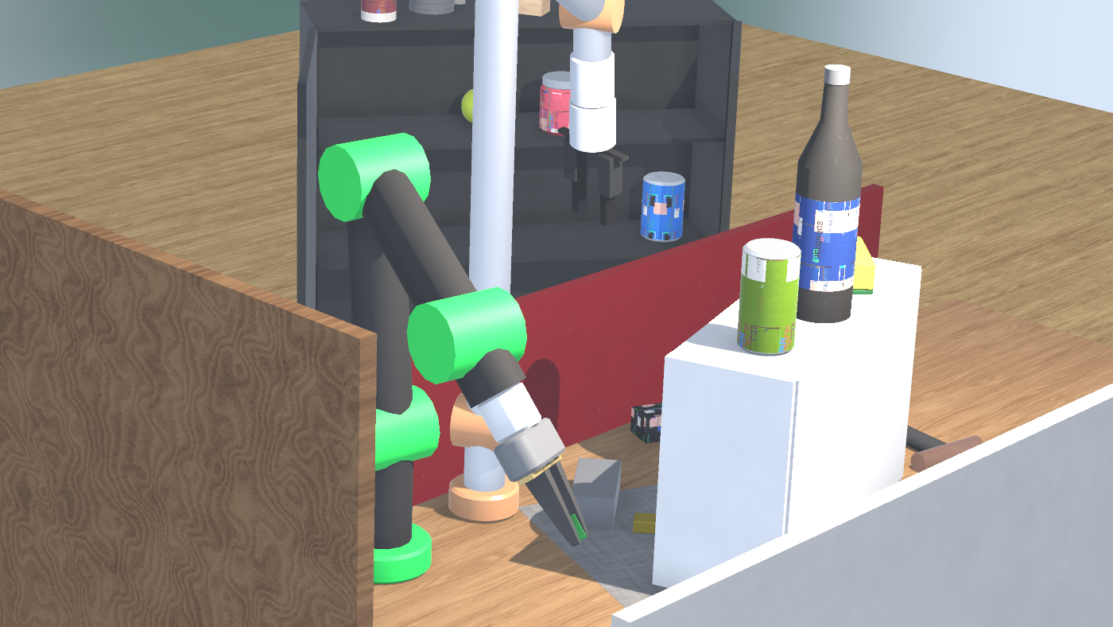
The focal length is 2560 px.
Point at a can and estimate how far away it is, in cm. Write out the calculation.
Pixel: (769, 297)
Opposite edges: (764, 355), (772, 238)
Apparent size = √((772 − 764)² + (355 − 238)²) = 117 px
True size ≈ 13.3 cm
Depth = focal length × true size / apparent size = 2560 × 13.3 / 117 = 291.0 cm
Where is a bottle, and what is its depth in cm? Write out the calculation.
Pixel: (828, 208)
Opposite edges: (817, 323), (838, 64)
Apparent size = √((838 − 817)² + (323 − 64)²) = 260 px
True size ≈ 30.8 cm
Depth = focal length × true size / apparent size = 2560 × 30.8 / 260 = 303.3 cm
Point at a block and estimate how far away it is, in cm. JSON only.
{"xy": [597, 490], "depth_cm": 314.9}
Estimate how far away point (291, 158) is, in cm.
708.4
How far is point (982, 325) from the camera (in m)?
3.88
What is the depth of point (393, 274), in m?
2.88
